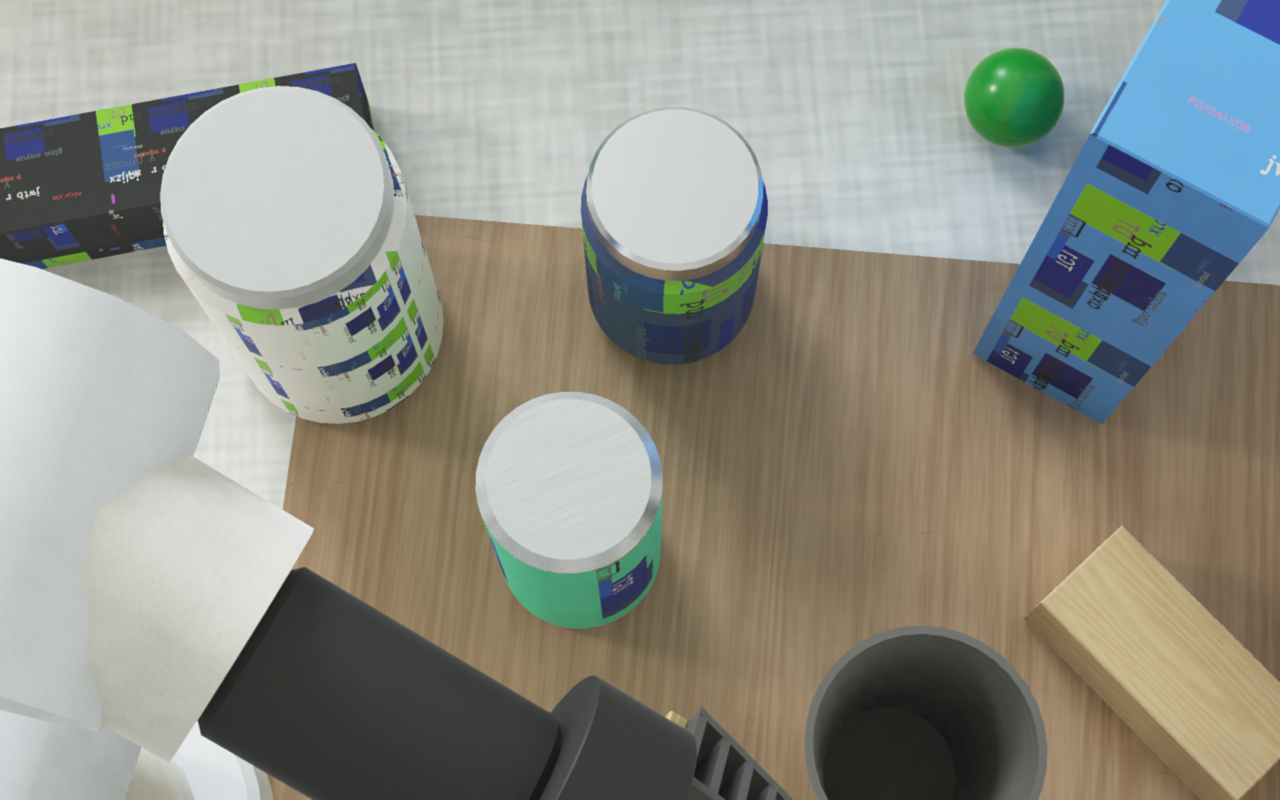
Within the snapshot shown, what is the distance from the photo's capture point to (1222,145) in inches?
22.87

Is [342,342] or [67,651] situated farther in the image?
[342,342]

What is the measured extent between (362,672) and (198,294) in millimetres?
260

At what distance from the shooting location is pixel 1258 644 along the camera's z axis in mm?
759

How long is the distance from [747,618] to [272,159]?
267 millimetres

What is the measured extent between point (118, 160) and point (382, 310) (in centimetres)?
16.3

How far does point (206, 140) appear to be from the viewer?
0.66 meters

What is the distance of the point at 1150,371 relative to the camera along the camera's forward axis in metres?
0.79

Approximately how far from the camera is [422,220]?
2.669 ft

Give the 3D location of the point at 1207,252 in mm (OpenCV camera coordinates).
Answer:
(185, -48, 608)

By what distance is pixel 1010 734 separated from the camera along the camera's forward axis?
2.203 ft

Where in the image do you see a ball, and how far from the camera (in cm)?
[1014, 97], 78.5 cm

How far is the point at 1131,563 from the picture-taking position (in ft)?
2.40

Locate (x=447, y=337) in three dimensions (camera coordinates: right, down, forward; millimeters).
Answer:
(-82, -27, 798)

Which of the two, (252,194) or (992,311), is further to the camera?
(992,311)

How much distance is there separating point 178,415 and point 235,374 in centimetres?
35.6

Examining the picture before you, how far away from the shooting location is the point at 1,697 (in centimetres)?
40.7

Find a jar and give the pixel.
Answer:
(304, 252)

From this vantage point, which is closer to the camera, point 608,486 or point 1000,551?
point 608,486
